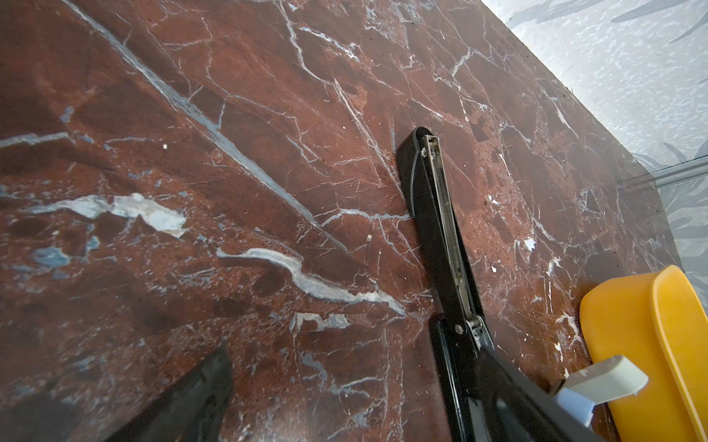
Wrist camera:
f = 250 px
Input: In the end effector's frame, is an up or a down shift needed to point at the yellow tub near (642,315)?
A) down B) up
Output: A
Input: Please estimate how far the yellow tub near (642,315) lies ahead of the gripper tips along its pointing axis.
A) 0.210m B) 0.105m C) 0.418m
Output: B
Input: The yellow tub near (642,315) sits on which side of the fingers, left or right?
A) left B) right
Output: B
